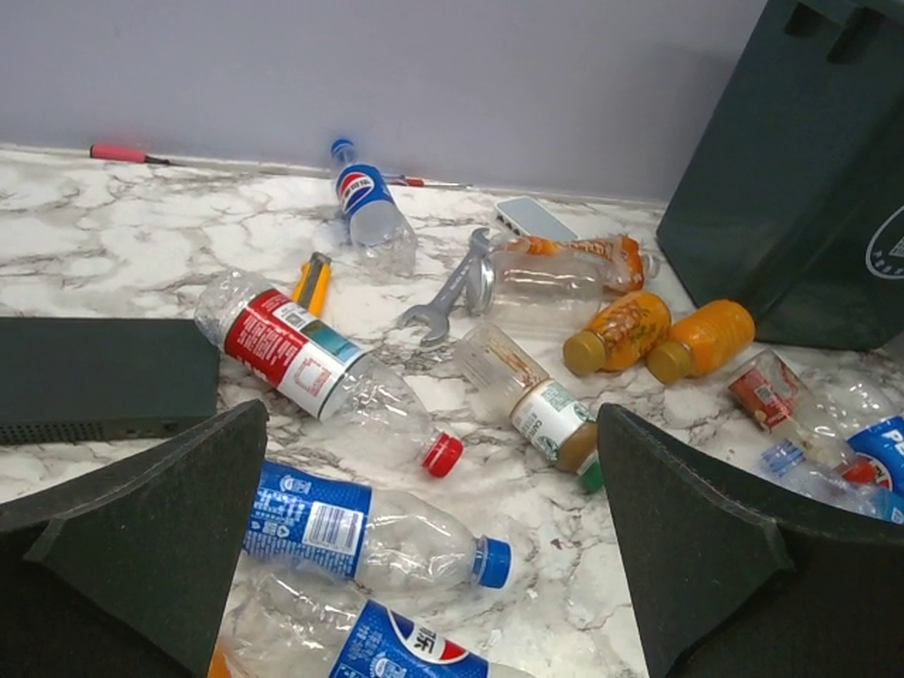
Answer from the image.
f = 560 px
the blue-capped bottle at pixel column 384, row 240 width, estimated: 0.052 meters
